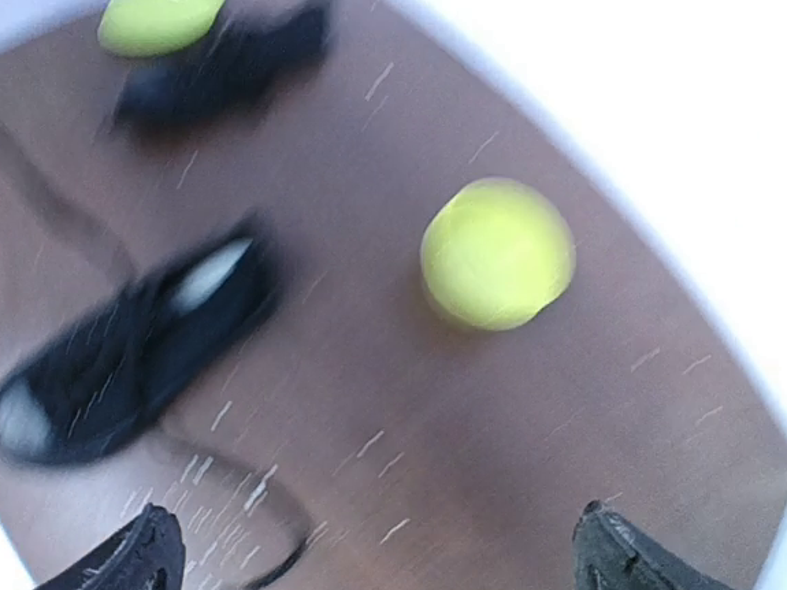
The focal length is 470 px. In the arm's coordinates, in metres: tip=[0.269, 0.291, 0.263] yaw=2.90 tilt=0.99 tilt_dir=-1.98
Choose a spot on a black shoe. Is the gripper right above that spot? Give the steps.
Black shoe: at (99, 385)
Where the gripper would land: (294, 544)
Offset right in the picture ≈ -0.139 m
Offset up in the picture ≈ 0.087 m
Picture right, in the arm's axes = (cos(yaw), sin(yaw)) = (cos(2.90), sin(2.90)) = (-0.971, 0.239)
Picture up, in the arm's axes = (-sin(yaw), cos(yaw)) = (-0.239, -0.971)
Move = offset right × picture right + offset up × picture up = -0.139 × (-0.971, 0.239) + 0.087 × (-0.239, -0.971) = (0.114, -0.118) m
Target = tip + move = (0.269, 0.291) + (0.114, -0.118) = (0.383, 0.173) m
Distance to move = √(0.114² + (-0.118)²) = 0.164 m
Lined up (within 0.02 m)? 0.164 ≥ 0.02, so no
